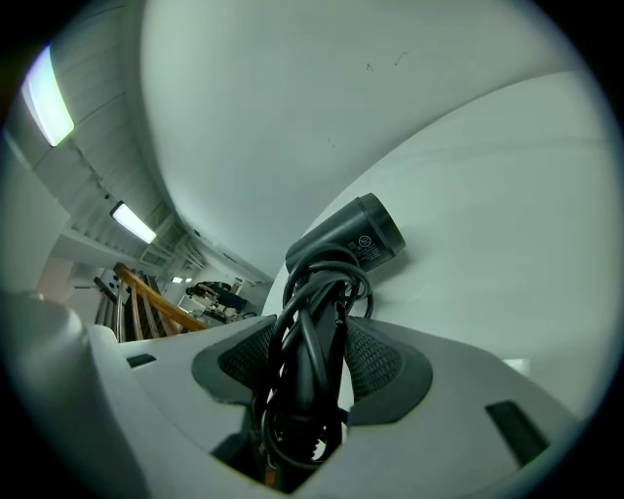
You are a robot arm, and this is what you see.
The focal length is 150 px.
What depth would a depth sensor at the camera report for the dryer @ (x=356, y=239), in inches? 5.0 inches
What depth would a depth sensor at the camera report for point (x=415, y=212), in inches? 7.5 inches
What depth would a depth sensor at the camera report for point (x=227, y=164), in inches? 27.8 inches
